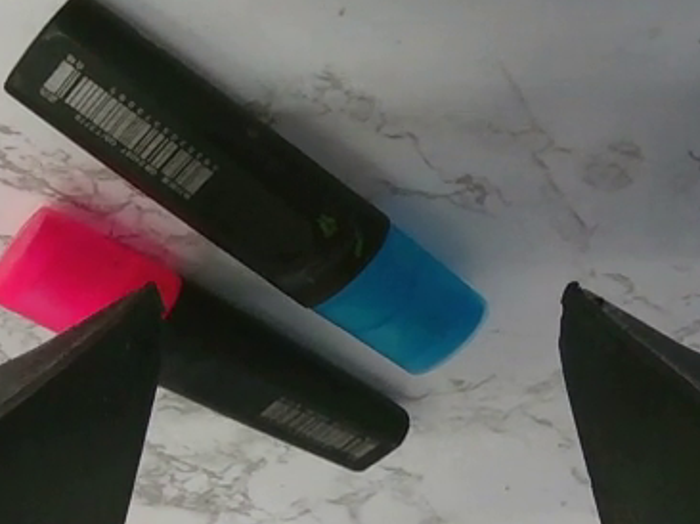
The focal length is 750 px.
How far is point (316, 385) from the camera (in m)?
0.179
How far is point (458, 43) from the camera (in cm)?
14.2
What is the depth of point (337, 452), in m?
0.191
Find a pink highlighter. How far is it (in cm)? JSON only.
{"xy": [62, 270], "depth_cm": 14.9}
